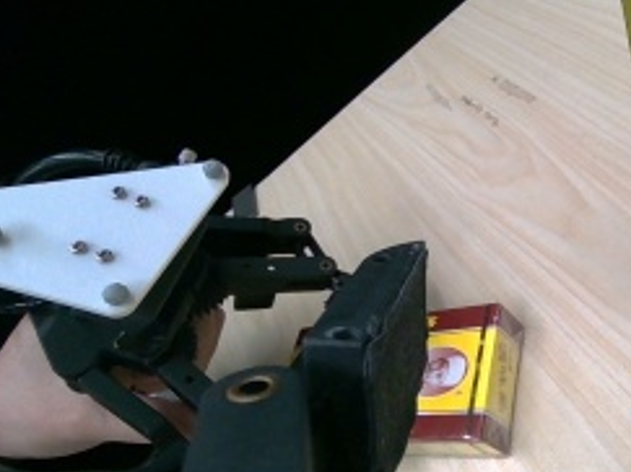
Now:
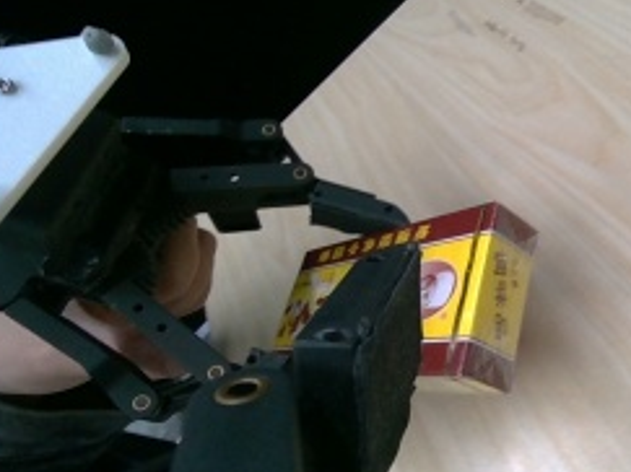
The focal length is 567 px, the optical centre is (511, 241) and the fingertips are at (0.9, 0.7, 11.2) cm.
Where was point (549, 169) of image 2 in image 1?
[521, 240]
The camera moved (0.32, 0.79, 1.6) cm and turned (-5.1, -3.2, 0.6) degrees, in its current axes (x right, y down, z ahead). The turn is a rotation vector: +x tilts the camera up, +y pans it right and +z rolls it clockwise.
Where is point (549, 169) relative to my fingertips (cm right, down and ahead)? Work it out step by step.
In image 1: (521, 240)
Lens distortion: small
With the camera's turn undone = (521, 240) rotated by (5.1, 3.2, -0.6) degrees = (553, 189)
Shift in y = 189 - 169 = 20 px
Pixels from centre = 189 - 241 = -52 px
Depth = (focal length * move down - pixels from centre * move ahead) / shift = (567 * 0.79 - (-52) * 1.6) / 20 = (447.93 - (-83.2)) / 20 = 531.13 / 20 = 26.6 cm
Right of the camera = (x - centre x) * depth / focal length = (549 - 511) * 26.6 / 567 = 1.8 cm
Down from the camera = (y - centre y) * depth / focal length = (169 - 241) * 26.6 / 567 = -3.4 cm
Offset = (right, down, depth) - fingertips = (1.8, -3.4, 26.6) - (0.9, 0.7, 11.2) = (0.9, -4.1, 15.4) cm
Between the fingers? no
